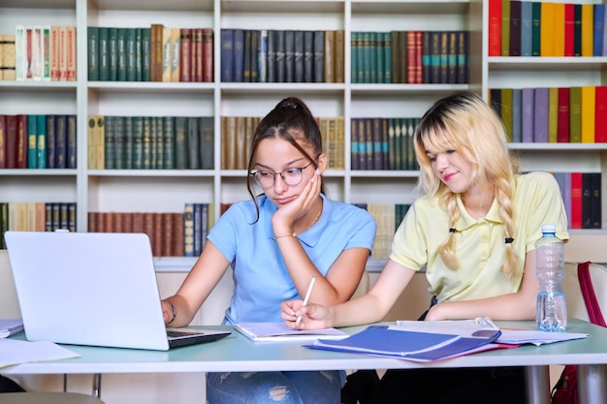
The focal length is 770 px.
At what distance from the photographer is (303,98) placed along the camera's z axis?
12.1 feet

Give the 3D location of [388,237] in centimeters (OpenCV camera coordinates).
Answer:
(38, 16, 350)

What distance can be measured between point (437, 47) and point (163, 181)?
4.71 feet

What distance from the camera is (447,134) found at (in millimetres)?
1771

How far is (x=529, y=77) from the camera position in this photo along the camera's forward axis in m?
3.75

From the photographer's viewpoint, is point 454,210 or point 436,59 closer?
point 454,210

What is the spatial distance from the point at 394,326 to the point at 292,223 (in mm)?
426

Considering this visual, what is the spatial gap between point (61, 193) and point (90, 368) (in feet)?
8.85

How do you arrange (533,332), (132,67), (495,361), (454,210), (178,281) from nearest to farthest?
1. (495,361)
2. (533,332)
3. (454,210)
4. (178,281)
5. (132,67)

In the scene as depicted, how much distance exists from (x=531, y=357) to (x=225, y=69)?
2.51 meters

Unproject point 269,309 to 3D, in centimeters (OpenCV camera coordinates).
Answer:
(-8, 25, 181)

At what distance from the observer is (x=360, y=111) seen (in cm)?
374

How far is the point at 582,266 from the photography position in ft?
5.77

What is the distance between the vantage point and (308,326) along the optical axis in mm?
1451

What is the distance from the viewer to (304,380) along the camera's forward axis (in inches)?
60.8

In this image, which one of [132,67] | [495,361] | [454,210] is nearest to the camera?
[495,361]

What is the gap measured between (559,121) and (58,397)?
8.37ft

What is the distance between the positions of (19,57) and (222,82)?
2.97 ft

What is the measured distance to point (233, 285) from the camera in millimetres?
2088

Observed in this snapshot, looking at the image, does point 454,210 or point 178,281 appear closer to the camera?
point 454,210

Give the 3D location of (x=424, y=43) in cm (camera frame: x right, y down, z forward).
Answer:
(54, -72, 349)

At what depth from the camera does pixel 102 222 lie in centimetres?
349

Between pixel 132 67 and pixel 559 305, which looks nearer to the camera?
pixel 559 305
